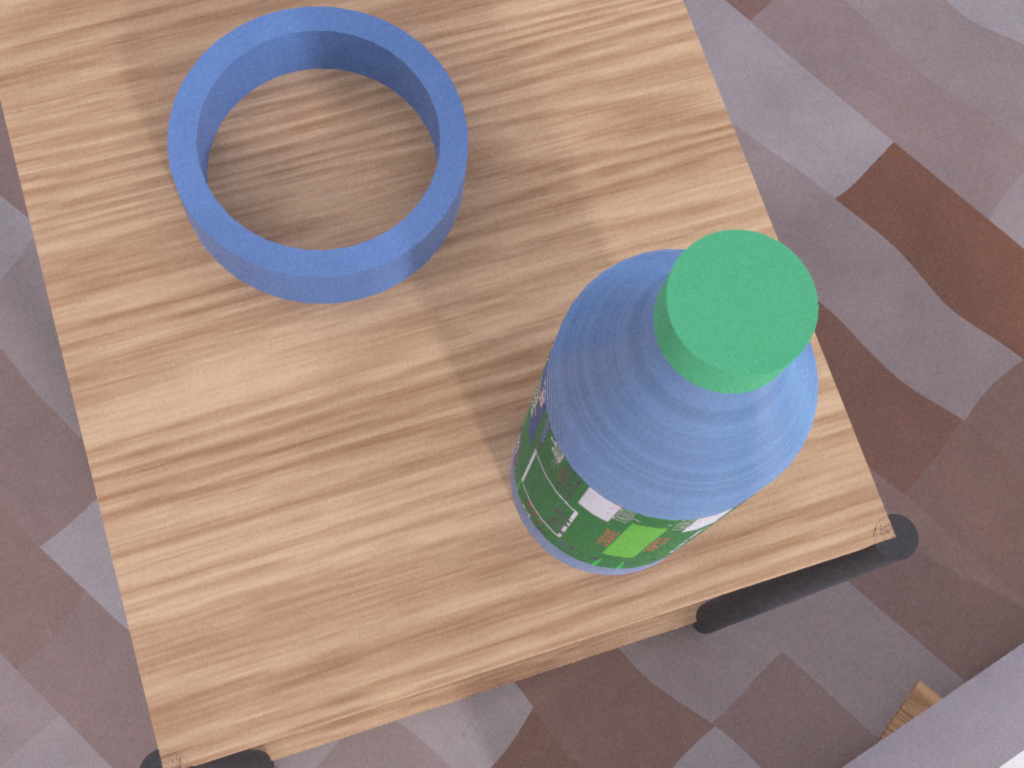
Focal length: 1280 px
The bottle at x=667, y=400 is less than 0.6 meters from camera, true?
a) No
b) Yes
b
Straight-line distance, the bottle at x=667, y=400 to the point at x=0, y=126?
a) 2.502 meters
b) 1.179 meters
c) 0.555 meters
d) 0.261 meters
c
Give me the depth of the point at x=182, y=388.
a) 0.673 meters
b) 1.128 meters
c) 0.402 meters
c
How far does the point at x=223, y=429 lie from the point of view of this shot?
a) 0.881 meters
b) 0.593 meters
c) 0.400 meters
c
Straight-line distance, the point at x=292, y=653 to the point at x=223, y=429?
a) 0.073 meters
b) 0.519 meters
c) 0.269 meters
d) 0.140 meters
a
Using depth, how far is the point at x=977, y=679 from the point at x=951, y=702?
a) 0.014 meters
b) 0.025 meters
b
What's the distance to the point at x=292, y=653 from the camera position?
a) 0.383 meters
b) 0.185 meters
a
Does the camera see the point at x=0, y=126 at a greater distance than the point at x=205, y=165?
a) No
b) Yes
b
